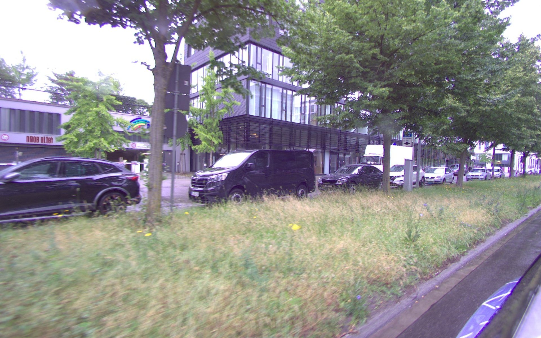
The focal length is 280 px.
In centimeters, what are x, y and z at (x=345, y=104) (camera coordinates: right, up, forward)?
(249, 185, 882)

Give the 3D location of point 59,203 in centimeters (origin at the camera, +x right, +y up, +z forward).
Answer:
(-471, -83, 637)

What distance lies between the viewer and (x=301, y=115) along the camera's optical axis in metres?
31.9

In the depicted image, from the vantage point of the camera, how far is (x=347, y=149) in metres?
32.6

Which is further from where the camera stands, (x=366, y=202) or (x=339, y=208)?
(x=366, y=202)

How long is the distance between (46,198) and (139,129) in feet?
9.11

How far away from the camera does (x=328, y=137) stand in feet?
95.6

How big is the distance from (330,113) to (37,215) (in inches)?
317

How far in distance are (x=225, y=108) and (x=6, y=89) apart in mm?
20563

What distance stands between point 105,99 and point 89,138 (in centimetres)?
247

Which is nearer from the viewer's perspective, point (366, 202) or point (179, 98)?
point (179, 98)

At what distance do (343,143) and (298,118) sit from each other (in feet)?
36.8

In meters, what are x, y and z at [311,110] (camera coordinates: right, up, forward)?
(5.17, 6.18, 32.70)

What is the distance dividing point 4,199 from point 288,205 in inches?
245

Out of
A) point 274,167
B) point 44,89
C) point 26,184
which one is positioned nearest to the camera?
point 26,184

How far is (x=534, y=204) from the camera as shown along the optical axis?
11205 mm

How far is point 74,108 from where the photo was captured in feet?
67.5

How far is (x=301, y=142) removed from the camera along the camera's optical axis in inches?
1063

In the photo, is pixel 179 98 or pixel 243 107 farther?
pixel 243 107

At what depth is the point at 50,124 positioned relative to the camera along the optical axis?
23.4 meters

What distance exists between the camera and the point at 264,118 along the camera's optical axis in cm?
2449

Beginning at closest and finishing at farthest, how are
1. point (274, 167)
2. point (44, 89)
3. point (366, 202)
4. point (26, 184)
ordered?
1. point (26, 184)
2. point (366, 202)
3. point (274, 167)
4. point (44, 89)

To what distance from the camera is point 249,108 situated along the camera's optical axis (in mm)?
23798
